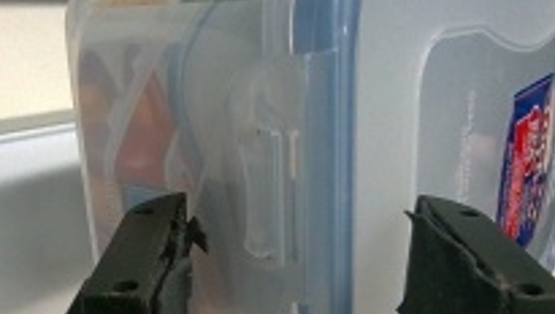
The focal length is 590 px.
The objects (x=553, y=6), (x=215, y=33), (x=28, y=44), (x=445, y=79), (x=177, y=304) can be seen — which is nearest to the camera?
(x=177, y=304)

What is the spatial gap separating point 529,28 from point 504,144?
37 millimetres

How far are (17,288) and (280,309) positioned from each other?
154 millimetres

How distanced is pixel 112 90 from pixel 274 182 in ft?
0.22

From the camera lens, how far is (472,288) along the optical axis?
0.08 metres

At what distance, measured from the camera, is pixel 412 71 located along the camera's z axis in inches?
4.92

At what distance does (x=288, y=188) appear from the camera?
0.318ft

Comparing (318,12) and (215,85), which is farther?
(215,85)

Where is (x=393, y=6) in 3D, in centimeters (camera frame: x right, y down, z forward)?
(2.0, -2.6, 10.8)

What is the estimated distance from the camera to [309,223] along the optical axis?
0.316ft

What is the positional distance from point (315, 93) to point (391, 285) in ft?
0.18

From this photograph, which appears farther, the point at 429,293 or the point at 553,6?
the point at 553,6

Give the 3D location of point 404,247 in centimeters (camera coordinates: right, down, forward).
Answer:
(2.9, 2.1, 13.3)

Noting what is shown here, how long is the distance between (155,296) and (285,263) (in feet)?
0.10

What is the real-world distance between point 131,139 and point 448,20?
0.08 m

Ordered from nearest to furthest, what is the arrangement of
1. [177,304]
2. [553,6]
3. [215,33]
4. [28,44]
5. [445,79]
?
[177,304]
[215,33]
[445,79]
[553,6]
[28,44]

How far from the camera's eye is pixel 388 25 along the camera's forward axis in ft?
0.35

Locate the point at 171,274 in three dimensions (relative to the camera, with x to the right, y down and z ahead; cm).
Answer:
(-1.6, 1.7, 8.5)

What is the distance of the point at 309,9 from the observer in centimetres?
9.2

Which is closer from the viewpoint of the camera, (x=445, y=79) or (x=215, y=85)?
(x=215, y=85)

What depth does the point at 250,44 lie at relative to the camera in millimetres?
103

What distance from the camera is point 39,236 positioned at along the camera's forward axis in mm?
241

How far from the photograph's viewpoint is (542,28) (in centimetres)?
20.8
